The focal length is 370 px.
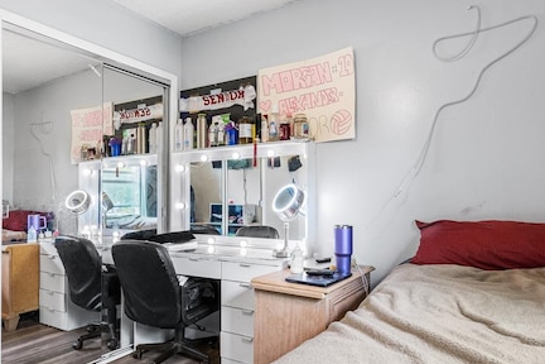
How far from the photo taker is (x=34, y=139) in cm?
238

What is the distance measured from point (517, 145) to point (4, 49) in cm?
297

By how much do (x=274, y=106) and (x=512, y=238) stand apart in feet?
5.87

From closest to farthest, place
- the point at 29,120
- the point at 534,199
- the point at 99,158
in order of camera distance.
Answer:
the point at 534,199 → the point at 29,120 → the point at 99,158

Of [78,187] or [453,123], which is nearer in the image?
[453,123]

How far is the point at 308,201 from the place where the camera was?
2.58 meters

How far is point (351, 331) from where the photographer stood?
3.90ft

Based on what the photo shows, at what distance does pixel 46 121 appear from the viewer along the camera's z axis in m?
2.45

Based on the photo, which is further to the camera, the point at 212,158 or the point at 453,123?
the point at 212,158

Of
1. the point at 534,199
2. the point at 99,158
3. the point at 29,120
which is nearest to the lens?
the point at 534,199

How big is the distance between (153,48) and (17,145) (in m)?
1.37

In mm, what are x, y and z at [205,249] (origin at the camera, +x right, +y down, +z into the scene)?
(-519, 525, 2843)

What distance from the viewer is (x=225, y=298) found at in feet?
7.59

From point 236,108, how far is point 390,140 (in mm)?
1290

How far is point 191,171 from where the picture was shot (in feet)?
10.5

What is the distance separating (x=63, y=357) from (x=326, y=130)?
237 centimetres

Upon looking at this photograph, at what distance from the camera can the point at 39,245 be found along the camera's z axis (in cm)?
244

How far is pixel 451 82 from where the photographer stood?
2.22 meters

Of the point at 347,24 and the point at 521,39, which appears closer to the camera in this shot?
the point at 521,39

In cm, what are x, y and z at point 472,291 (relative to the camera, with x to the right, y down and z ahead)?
(82, 45, 148)

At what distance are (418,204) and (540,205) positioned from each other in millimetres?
625

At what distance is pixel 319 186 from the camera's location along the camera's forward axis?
266 cm

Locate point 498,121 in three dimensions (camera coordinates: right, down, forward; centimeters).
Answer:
(128, -33, 208)
